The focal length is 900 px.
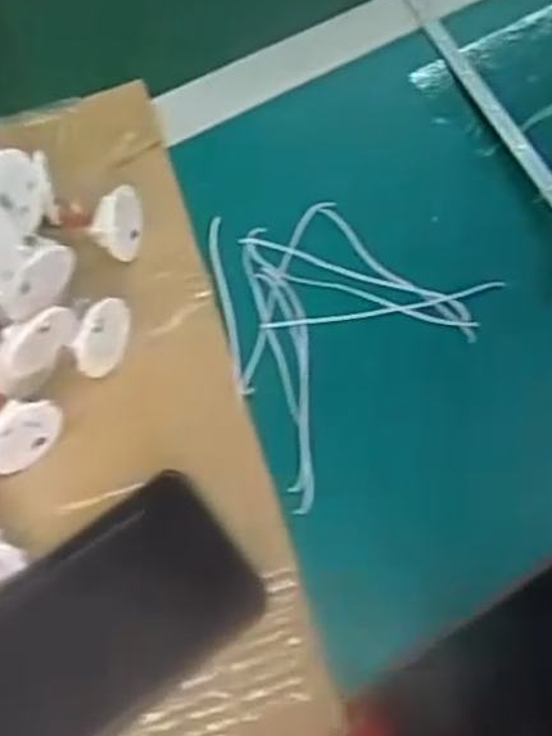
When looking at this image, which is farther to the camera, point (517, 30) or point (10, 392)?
point (517, 30)

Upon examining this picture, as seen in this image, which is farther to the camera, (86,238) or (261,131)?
(261,131)

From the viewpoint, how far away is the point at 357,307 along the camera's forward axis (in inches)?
18.67

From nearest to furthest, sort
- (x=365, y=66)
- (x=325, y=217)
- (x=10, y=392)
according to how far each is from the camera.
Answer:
1. (x=10, y=392)
2. (x=325, y=217)
3. (x=365, y=66)

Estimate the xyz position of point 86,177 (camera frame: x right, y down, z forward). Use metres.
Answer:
(-0.104, -0.105, 0.492)

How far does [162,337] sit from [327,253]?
0.329 ft

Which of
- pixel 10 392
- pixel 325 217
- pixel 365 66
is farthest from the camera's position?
pixel 365 66

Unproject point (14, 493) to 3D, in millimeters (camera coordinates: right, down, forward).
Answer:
(-121, 57, 433)

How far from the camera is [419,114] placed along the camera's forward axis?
534mm

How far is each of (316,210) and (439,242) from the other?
0.070 meters

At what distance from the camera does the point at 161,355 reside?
467 mm

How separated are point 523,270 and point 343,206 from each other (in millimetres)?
105

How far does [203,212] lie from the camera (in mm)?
499

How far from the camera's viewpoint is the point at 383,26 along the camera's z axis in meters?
0.567

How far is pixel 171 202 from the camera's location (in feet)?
1.632

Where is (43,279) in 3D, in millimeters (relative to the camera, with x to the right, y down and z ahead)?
(-104, -40, 407)

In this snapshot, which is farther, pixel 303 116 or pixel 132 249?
pixel 303 116

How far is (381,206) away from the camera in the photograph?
19.86 inches

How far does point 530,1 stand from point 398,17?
0.088 m

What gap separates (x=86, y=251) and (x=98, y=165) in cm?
5.9

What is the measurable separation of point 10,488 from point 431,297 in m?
0.227

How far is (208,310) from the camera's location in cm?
47.0

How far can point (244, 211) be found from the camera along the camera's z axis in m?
0.501
